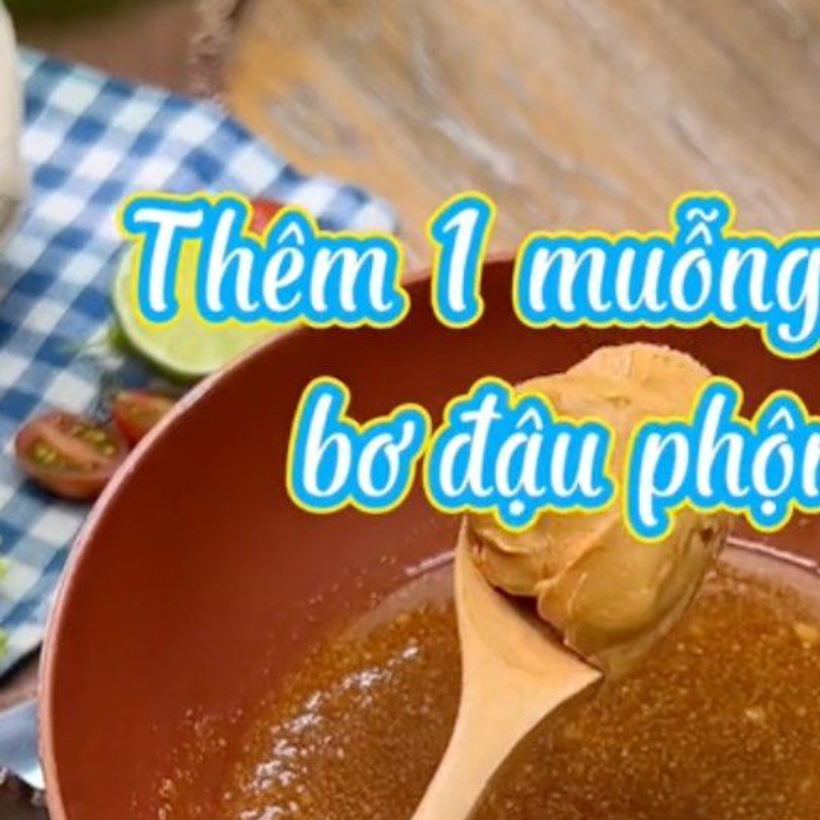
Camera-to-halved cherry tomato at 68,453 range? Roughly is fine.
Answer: 62 cm
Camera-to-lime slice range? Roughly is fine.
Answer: 64 cm
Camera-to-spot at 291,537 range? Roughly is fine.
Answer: 57 cm
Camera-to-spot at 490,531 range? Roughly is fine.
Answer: 50 cm
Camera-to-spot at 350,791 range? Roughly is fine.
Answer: 55 cm
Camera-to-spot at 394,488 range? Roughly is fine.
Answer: 58 cm
